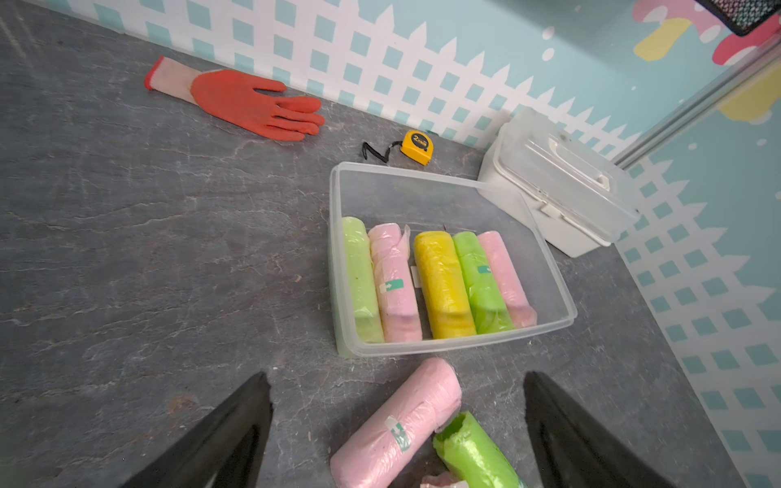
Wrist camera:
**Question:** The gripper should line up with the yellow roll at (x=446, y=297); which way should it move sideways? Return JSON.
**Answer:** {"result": "right"}

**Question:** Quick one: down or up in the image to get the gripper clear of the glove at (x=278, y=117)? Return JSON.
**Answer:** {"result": "down"}

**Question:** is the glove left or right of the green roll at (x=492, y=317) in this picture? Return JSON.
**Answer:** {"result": "left"}

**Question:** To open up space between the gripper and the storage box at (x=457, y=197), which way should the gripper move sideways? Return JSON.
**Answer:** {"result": "left"}

